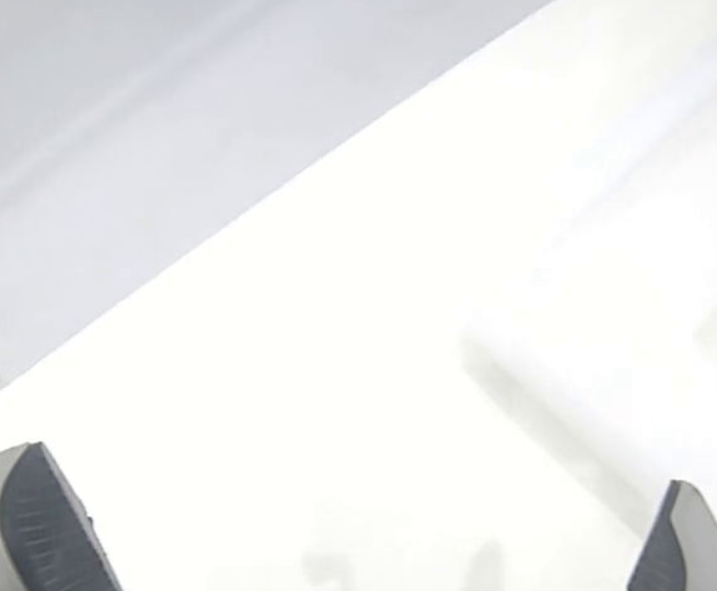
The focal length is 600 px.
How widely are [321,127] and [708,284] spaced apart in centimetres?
110.6

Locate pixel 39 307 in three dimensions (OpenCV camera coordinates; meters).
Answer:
(-0.630, 0.019, 1.191)

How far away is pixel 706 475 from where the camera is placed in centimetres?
19.6

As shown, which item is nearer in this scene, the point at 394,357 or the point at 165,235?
the point at 394,357

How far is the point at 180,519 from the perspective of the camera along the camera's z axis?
0.768ft

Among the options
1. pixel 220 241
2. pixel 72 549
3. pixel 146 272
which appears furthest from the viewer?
pixel 146 272

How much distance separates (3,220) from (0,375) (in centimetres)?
35.3

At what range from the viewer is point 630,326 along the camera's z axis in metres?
0.228

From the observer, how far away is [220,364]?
26.1cm

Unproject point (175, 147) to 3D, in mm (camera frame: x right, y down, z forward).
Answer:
(-372, -294, 1308)

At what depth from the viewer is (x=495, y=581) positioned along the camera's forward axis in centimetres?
20.7

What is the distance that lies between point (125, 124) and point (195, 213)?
11.61 inches

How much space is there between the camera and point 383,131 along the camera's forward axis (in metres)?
0.300

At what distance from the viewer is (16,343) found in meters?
1.163

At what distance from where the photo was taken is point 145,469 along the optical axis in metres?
0.246

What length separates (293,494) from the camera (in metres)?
0.232

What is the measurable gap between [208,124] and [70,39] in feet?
1.513

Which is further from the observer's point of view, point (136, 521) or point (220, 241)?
point (220, 241)

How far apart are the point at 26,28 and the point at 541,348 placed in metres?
1.692

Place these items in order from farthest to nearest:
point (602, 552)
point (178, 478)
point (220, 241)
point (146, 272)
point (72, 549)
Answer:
point (146, 272) → point (220, 241) → point (178, 478) → point (602, 552) → point (72, 549)

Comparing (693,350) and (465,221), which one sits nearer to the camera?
(693,350)

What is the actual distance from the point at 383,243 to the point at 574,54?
0.414 feet

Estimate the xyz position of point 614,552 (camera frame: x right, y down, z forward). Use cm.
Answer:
(9.6, 9.4, 20.6)
